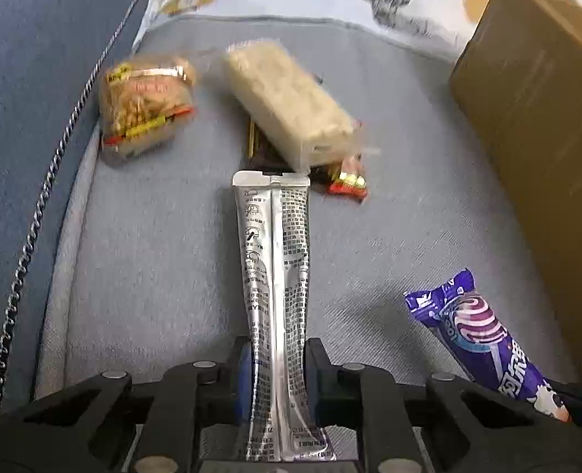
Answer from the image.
How far from the camera would you say the spot at pixel column 541, row 281 is? Measure in inches. Return JSON. Answer: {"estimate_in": 9.5}
Does the spot at pixel column 80, row 461 lie farther from the camera than the spot at pixel column 303, row 100? Return JSON. Answer: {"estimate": false}
Of the spot at pixel column 185, row 15 and the spot at pixel column 529, row 196, which is a longer way from the camera? Return JSON. Answer: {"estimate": "spot at pixel column 185, row 15"}
